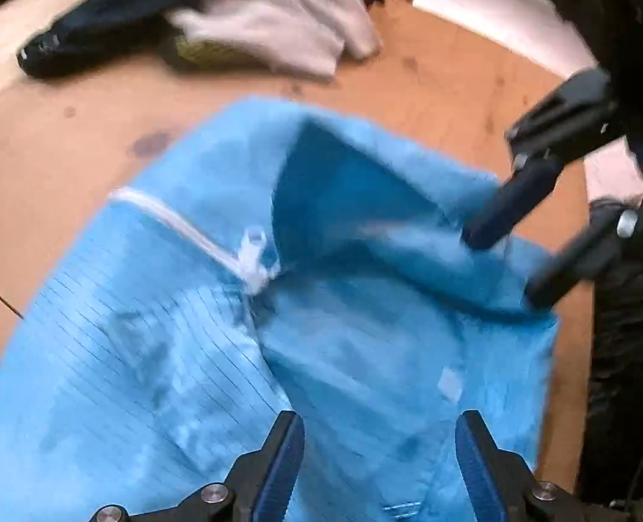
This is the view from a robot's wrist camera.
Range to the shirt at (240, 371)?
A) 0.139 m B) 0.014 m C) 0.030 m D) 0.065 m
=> A)
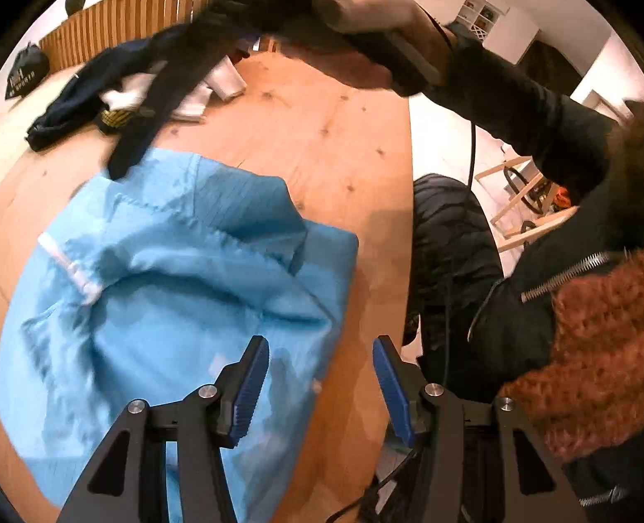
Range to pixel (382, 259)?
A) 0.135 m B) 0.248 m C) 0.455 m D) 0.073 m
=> B)
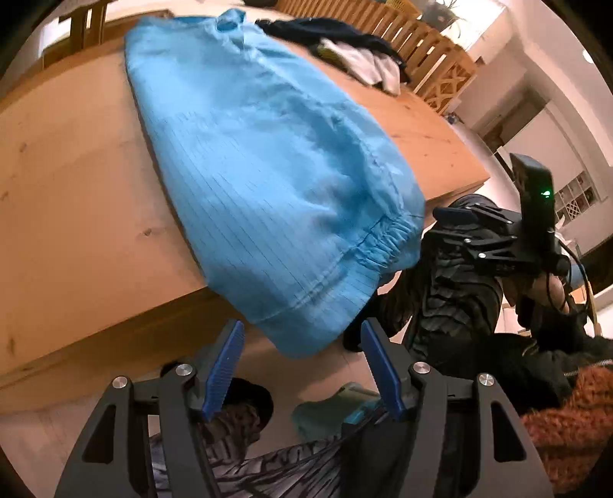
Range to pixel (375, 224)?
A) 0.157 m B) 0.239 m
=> A)
